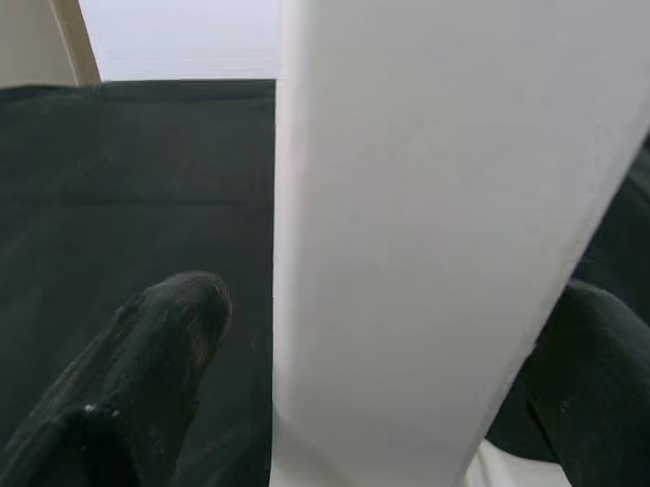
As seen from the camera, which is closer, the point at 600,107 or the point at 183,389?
the point at 600,107

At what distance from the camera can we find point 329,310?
6.7cm

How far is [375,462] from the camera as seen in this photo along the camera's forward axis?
3.43 inches

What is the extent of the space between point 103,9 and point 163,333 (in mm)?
541

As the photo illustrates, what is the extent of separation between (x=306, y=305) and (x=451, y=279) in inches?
0.86

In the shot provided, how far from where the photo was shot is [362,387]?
0.246ft

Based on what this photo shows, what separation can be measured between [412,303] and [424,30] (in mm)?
37

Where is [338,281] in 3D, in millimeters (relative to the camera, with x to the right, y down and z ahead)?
(2, 6, 64)

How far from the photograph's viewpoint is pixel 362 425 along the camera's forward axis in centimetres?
8.0

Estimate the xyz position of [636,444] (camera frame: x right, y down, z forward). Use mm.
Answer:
(43, 28, 61)

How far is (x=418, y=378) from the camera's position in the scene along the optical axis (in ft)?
0.24

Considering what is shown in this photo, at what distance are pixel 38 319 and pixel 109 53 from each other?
43.1 centimetres

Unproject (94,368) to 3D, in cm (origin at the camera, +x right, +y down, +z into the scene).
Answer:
(-3.2, 1.8, 6.1)

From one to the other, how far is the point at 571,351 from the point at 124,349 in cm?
7.2

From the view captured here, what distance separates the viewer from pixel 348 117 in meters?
0.05

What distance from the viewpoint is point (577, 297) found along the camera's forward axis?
77mm

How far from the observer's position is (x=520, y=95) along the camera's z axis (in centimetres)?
5.2

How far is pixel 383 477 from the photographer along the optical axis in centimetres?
9.0

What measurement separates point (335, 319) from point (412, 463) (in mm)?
40

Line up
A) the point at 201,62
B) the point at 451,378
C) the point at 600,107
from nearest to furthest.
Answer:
1. the point at 600,107
2. the point at 451,378
3. the point at 201,62

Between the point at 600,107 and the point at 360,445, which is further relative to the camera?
the point at 360,445

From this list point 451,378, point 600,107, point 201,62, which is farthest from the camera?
point 201,62

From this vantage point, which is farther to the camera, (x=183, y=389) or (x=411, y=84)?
(x=183, y=389)
